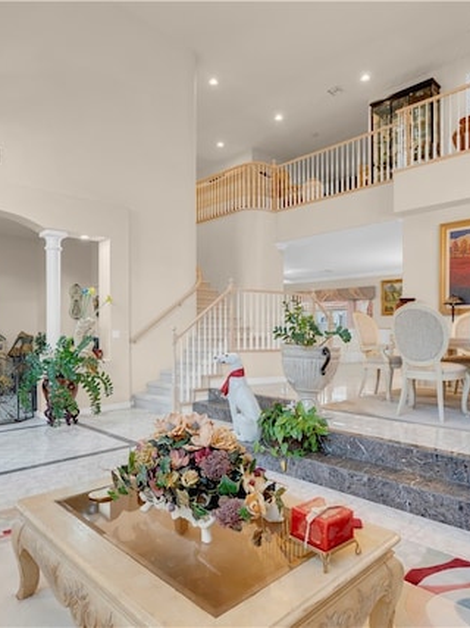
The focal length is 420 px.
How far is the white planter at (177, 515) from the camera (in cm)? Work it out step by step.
Edges: (140, 505), (211, 531)
True span ~ 27.8 cm
Span in the image = sqrt((211 - 140)**2 + (531 - 505)**2) = 76 px
Depth = focal length * true span / span in the image = 420 * 27.8 / 76 = 153.6 cm
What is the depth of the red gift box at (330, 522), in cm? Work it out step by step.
Edges: (289, 525), (362, 525)
True span ~ 25.5 cm
Span in the image = 362 - 289 = 73 px
Depth = focal length * true span / span in the image = 420 * 25.5 / 73 = 146.7 cm
